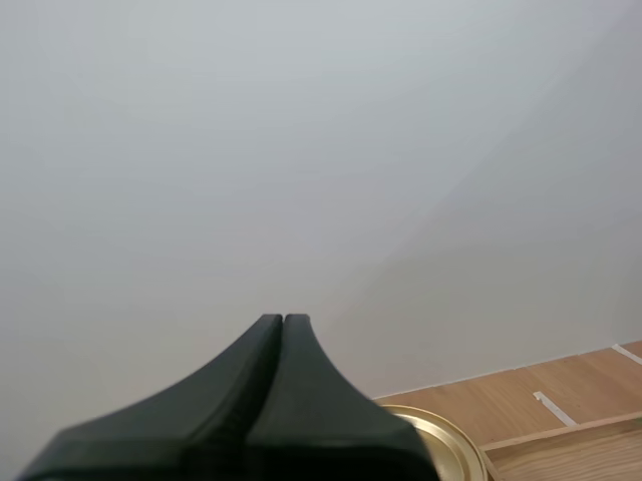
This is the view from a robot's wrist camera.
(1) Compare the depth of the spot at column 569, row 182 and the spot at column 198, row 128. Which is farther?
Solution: The spot at column 569, row 182
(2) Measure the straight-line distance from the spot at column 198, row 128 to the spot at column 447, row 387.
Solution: Around 0.473 m
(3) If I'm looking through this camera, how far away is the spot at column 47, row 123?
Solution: Around 0.428 m
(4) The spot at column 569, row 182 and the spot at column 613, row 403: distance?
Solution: Around 0.278 m
